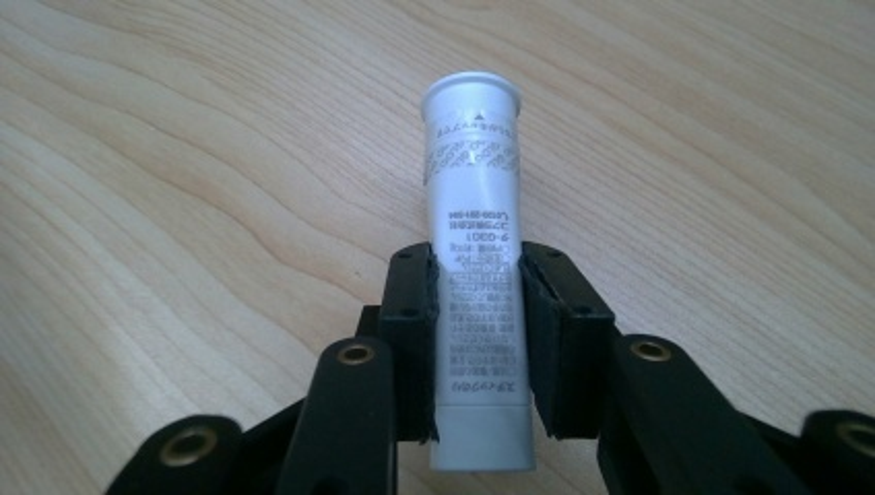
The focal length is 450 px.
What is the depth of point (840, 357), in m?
0.123
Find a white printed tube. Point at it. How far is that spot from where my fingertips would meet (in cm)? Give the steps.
Where the fingertips would meet: pixel (472, 273), depth ≈ 11.2 cm
White printed tube: pixel (471, 100), depth ≈ 8.8 cm
Ahead = object depth − fingertip depth = 8.8 − 11.2 = -2.4 cm
Right of the fingertips ≈ -0.2 cm
Down from the fingertips ≈ -3.5 cm
Total distance = √(ahead² + right² + down²) = √((-2.4)² + (-0.2)² + (-3.5)²) = 4.2 cm
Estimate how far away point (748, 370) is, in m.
0.122
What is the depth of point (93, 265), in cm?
13.3
